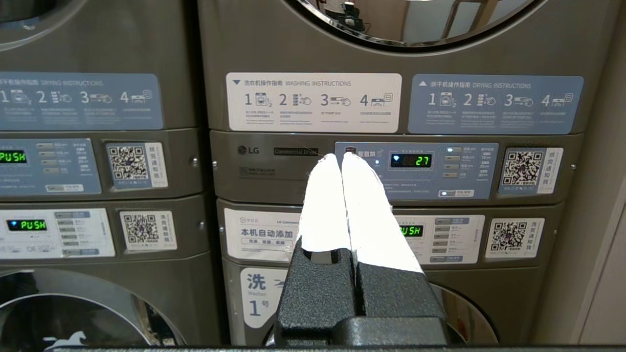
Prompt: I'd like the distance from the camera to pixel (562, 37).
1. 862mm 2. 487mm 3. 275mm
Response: 2. 487mm

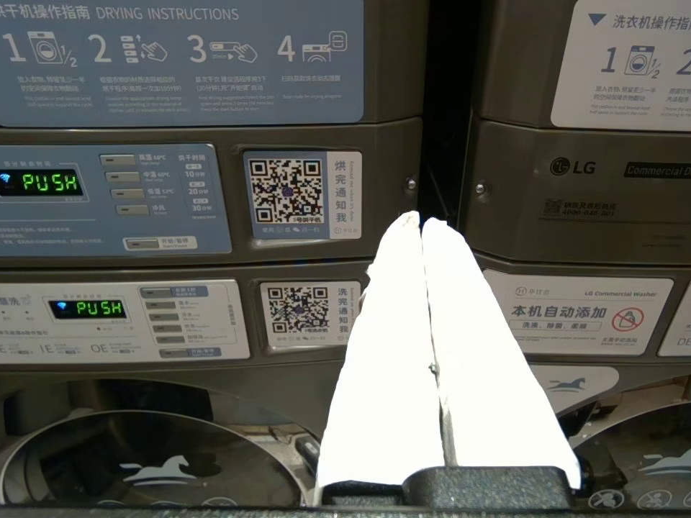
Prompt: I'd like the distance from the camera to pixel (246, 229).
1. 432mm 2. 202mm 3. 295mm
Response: 1. 432mm

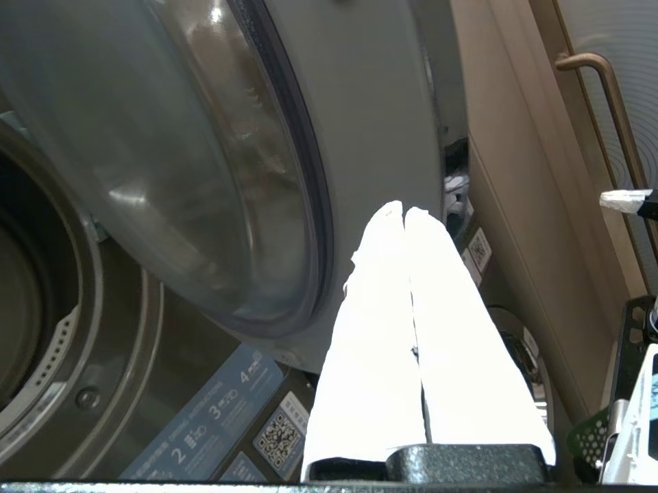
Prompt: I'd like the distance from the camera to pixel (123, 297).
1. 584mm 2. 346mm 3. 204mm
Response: 1. 584mm

